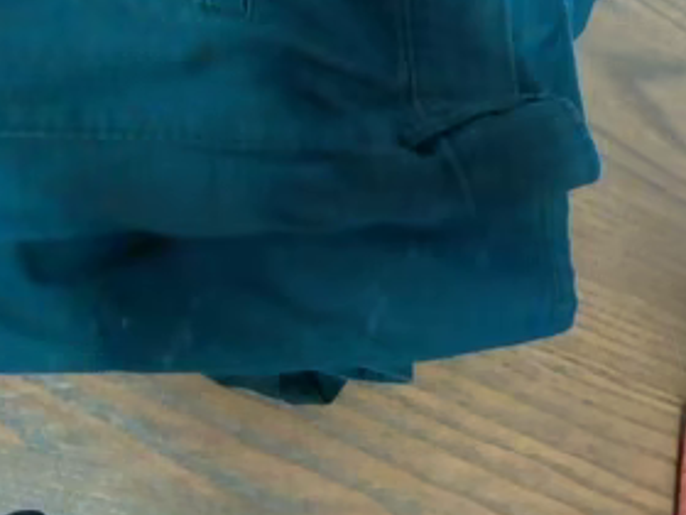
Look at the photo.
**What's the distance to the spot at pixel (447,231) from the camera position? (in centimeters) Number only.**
24.2

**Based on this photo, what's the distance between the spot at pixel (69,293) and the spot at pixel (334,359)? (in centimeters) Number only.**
7.5

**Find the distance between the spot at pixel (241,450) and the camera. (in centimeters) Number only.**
31.1

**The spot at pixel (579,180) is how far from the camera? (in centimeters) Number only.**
22.8

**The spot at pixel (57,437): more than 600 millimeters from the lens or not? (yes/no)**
no

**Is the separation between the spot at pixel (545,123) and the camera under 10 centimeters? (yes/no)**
no

